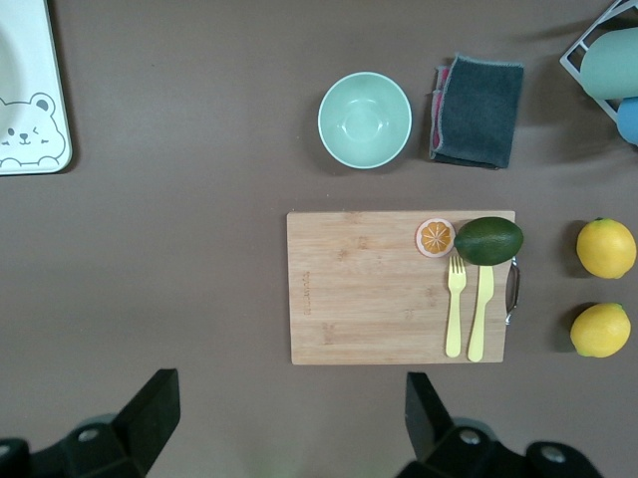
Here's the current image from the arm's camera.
**Question:** Need the camera-distance difference: the surface at x=595, y=405 minus the surface at x=365, y=26.
A. 1.3 cm B. 4.9 cm C. 2.5 cm D. 9.6 cm
**Answer:** D

**Question:** How far does the camera sit from the surface at x=353, y=383?
A. 115.9 cm B. 61.7 cm
**Answer:** B

**Question:** depth from camera for the surface at x=210, y=177
A. 29.5 cm B. 56.1 cm
**Answer:** B

